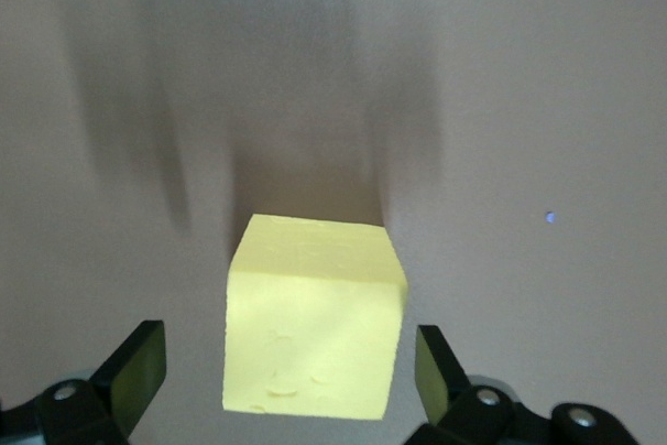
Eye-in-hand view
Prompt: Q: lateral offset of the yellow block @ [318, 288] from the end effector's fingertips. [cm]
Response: 1.0 cm right

